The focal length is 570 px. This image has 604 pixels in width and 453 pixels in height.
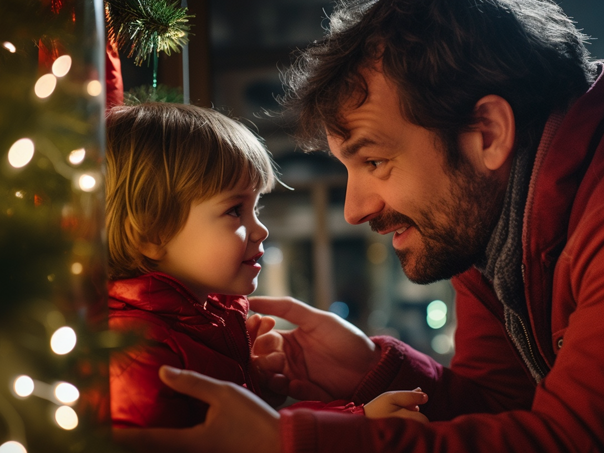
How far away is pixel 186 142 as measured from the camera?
102 centimetres

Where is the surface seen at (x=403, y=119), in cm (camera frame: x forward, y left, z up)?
(107, -19, 20)

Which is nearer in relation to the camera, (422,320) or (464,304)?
(464,304)

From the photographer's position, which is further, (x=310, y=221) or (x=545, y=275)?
(x=310, y=221)

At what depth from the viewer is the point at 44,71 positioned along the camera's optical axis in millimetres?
623

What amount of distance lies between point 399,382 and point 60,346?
700 mm

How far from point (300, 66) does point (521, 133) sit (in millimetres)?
561

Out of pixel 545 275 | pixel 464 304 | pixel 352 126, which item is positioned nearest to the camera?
pixel 545 275

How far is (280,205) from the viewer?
12.9 ft

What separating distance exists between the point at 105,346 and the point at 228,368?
0.37 metres

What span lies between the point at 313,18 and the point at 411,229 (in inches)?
116

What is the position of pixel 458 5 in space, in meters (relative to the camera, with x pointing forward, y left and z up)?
(1.09, -0.30, 0.43)

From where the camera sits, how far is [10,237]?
57cm

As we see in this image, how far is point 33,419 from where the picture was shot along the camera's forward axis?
587 millimetres

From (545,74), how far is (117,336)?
0.90 m

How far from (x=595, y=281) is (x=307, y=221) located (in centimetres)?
321

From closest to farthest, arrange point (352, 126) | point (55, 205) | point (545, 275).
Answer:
1. point (55, 205)
2. point (545, 275)
3. point (352, 126)

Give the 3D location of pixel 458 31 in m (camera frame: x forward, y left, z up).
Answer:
(1.07, -0.30, 0.37)

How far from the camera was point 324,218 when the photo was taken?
3.79 metres

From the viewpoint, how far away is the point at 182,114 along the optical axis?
41.5 inches

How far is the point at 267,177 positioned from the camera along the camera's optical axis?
43.7 inches

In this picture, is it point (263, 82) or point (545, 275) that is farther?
point (263, 82)

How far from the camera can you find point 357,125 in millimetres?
1075
